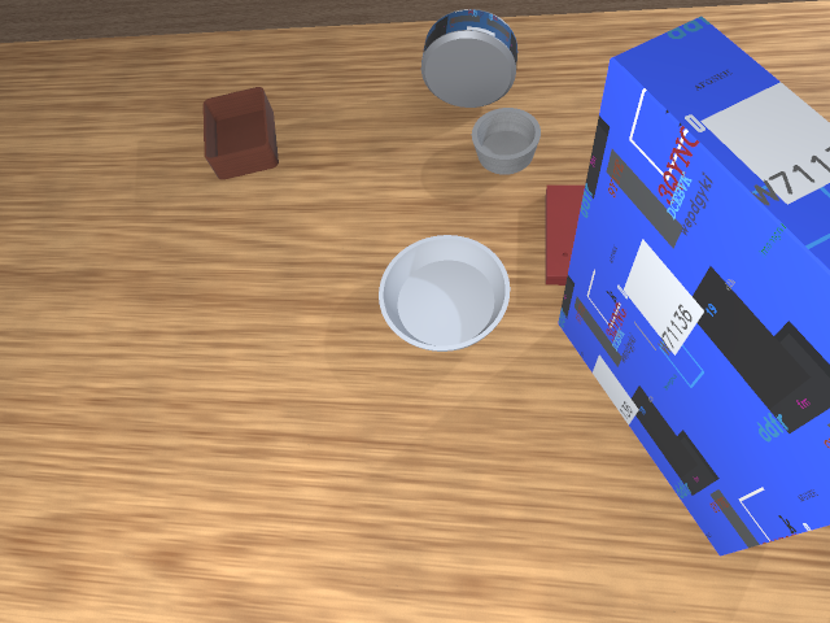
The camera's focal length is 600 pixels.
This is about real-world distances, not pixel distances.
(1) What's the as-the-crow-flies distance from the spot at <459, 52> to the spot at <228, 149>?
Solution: 240 mm
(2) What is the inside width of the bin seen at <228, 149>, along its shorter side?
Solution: 57 mm
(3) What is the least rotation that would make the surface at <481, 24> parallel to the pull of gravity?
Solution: 73 deg
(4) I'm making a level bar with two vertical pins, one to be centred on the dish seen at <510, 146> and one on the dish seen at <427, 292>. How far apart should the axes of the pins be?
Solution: 161 mm
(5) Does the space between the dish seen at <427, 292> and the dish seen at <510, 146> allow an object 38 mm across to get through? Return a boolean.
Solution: true
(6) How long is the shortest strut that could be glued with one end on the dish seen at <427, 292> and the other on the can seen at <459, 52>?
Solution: 157 mm
